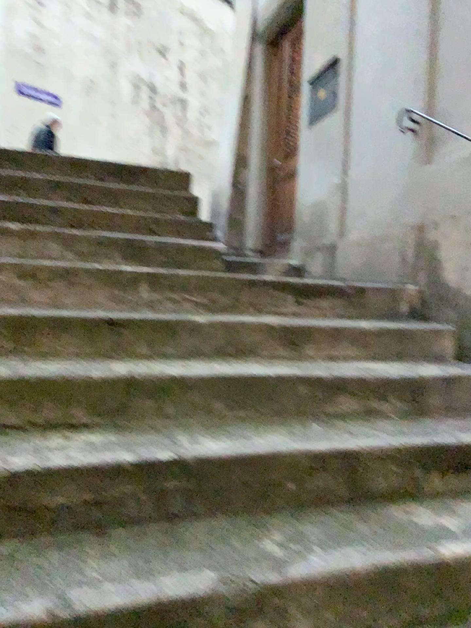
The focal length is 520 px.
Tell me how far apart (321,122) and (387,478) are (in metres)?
2.78

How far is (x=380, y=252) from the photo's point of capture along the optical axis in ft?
9.35

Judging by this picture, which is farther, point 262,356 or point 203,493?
point 262,356

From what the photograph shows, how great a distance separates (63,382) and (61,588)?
65 centimetres

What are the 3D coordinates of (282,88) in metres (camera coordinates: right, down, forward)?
(0.37, -1.70, 4.05)

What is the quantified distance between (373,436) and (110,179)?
2.13 meters

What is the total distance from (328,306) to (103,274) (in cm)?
97

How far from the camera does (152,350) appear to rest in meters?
1.72

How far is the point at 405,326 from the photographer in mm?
2236

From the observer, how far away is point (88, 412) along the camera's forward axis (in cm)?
154

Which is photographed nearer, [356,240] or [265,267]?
[265,267]

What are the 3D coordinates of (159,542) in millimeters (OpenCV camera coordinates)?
(-159, 499, 1108)

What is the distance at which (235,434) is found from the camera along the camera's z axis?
150cm

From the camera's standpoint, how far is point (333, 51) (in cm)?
371

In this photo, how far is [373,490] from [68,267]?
1378 mm

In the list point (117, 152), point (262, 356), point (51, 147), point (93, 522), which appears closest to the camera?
point (93, 522)

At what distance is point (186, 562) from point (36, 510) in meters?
0.38

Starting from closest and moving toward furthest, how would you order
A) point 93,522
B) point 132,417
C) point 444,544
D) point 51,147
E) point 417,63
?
point 93,522 < point 444,544 < point 132,417 < point 417,63 < point 51,147

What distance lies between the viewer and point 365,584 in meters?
1.15

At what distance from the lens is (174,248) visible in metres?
2.46

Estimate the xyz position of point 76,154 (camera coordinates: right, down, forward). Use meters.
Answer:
(-1.01, -0.97, 3.32)

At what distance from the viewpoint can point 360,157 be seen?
3275 mm

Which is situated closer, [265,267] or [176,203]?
[265,267]
